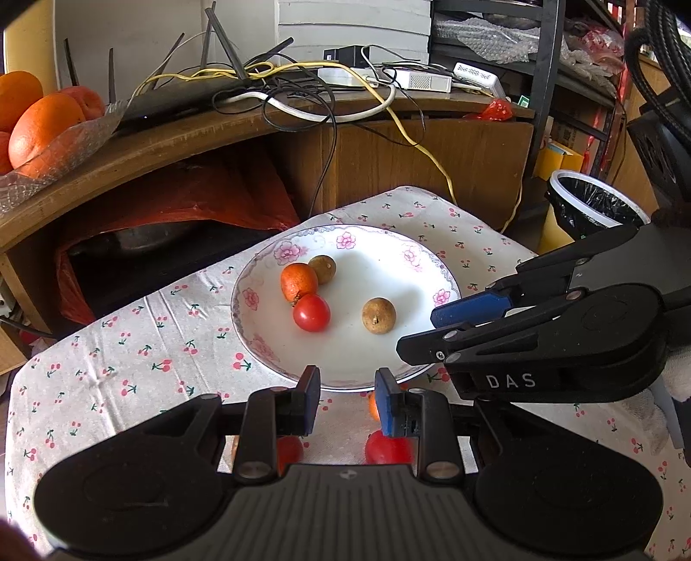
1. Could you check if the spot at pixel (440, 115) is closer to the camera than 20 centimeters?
No
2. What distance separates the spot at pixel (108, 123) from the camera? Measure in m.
It's roughly 0.207 meters from the lens.
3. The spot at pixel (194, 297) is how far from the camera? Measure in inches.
10.8 inches or so.
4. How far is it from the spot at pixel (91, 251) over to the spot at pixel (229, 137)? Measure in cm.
~21.5 centimeters
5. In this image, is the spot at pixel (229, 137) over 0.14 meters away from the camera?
Yes
